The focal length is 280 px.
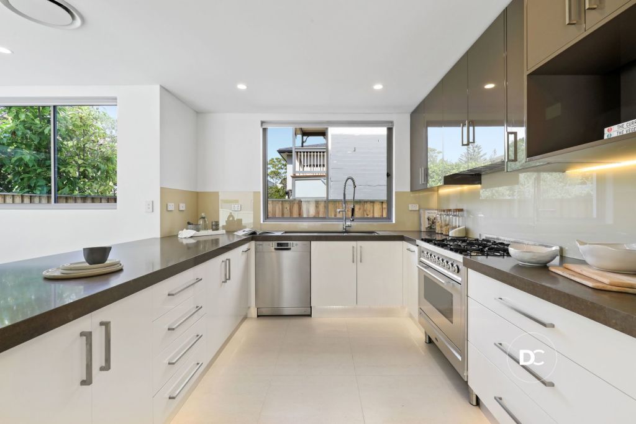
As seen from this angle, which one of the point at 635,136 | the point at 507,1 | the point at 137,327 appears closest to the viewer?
the point at 635,136

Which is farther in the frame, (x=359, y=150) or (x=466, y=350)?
(x=359, y=150)

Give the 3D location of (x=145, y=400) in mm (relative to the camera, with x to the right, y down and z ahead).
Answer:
(-784, 853, 1251)

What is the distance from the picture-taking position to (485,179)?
8.05 feet

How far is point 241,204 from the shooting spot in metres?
3.58

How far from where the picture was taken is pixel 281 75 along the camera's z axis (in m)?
2.51

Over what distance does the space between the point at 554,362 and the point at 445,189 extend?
2406 mm

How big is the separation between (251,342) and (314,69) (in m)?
2.50

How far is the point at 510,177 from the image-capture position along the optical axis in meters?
2.12

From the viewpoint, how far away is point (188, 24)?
5.97 ft

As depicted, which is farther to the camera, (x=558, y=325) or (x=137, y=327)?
(x=137, y=327)

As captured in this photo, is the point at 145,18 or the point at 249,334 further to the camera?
the point at 249,334

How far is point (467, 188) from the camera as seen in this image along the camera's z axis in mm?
2744

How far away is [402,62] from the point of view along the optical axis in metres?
2.29

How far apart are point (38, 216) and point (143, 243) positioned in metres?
1.43

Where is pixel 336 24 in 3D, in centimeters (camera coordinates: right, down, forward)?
(12, -124, 182)

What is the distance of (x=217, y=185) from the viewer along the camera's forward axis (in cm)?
357

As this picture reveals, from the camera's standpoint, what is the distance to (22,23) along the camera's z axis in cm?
181

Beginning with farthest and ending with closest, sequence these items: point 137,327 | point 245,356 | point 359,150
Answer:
point 359,150, point 245,356, point 137,327

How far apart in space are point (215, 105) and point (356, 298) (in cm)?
277

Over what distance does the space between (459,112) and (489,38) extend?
0.53m

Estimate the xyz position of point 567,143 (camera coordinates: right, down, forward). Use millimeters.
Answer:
(1260, -348, 1394)

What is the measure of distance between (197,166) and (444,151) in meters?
2.90
